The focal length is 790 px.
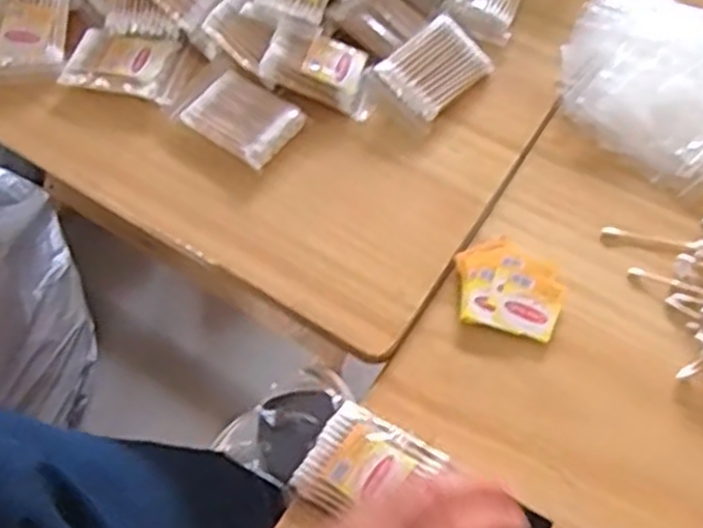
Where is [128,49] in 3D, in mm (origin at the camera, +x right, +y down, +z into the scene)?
(-176, -170, 622)

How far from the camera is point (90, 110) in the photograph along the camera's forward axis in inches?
24.18

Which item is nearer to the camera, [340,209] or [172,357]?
[340,209]

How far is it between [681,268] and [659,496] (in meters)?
0.15

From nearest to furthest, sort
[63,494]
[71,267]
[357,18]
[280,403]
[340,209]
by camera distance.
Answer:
[63,494] < [280,403] < [340,209] < [357,18] < [71,267]

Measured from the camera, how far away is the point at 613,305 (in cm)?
52.5

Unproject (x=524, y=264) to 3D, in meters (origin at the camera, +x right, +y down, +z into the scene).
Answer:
(0.117, -0.001, 0.533)

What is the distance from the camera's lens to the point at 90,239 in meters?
1.16

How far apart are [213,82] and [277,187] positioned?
110 mm

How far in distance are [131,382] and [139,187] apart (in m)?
0.56

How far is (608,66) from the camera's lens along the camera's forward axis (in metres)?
0.59

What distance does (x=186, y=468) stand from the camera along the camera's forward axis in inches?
23.74

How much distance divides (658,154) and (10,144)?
0.48m

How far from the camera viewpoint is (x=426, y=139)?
58.9cm

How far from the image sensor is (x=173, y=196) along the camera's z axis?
1.858 feet

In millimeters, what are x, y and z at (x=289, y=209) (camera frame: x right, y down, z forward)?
(-43, -40, 565)

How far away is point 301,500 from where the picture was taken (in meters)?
0.47

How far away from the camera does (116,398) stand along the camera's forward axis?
105.2cm

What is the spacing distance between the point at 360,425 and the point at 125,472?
153mm

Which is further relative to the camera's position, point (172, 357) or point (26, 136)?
point (172, 357)

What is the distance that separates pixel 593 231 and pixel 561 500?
18.6 cm

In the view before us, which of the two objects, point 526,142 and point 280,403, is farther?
point 526,142

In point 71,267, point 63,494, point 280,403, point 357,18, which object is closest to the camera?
point 63,494
